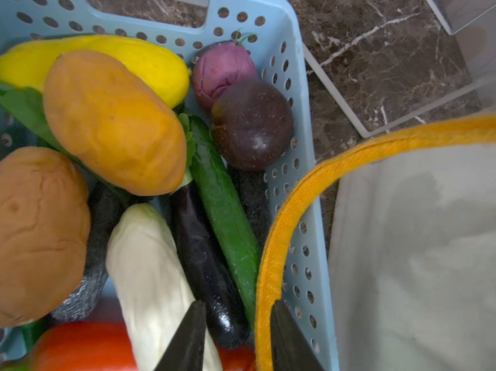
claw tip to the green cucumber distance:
7.3 cm
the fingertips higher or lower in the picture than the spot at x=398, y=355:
higher
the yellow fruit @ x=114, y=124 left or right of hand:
left
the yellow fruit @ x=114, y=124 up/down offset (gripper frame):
up 6.8 cm
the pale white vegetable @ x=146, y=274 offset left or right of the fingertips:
left 5.4 cm
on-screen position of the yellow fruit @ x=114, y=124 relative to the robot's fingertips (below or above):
above
